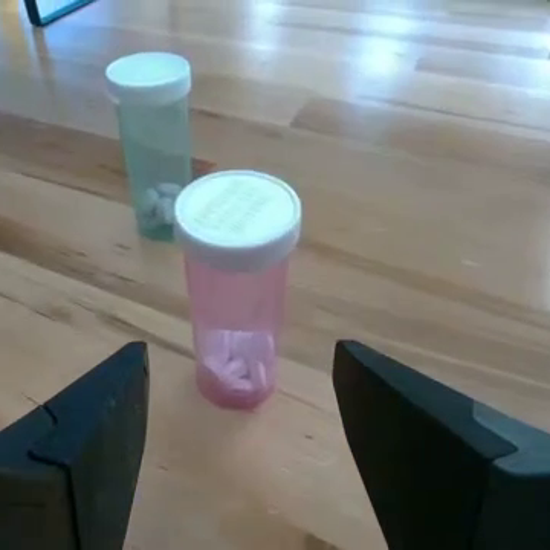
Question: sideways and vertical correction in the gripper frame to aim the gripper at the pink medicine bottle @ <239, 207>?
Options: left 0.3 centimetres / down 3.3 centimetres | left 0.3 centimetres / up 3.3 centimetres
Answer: left 0.3 centimetres / up 3.3 centimetres

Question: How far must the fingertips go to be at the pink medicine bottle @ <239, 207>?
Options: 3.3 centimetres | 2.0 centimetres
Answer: 3.3 centimetres

